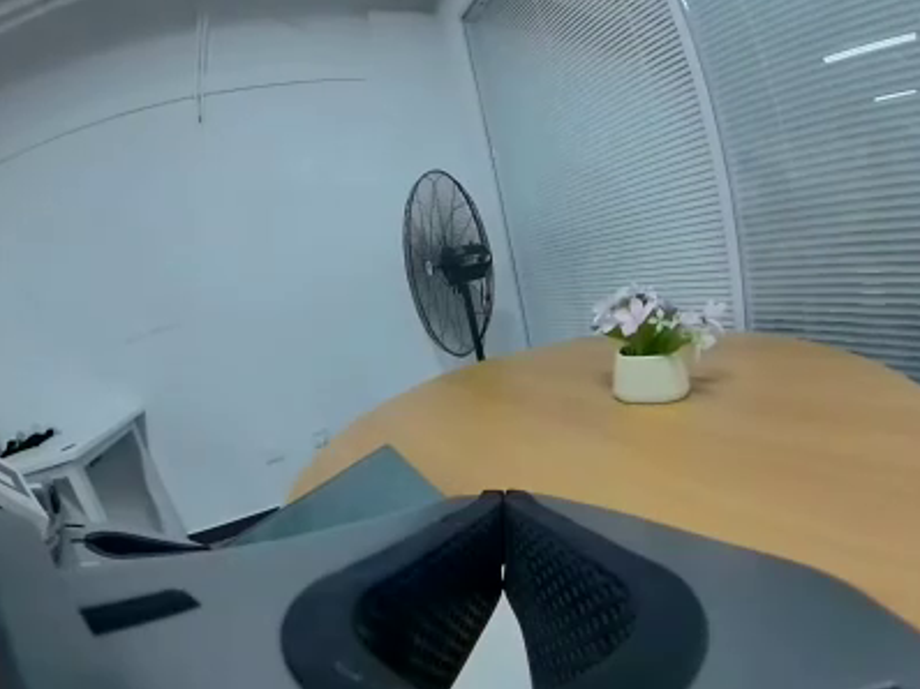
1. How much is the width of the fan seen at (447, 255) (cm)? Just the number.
35.9
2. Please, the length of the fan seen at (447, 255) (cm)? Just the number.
76.1
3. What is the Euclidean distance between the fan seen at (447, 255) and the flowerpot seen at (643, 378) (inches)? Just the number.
42.3
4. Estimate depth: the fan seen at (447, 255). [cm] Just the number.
142.2
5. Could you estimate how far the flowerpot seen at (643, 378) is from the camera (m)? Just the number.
0.515
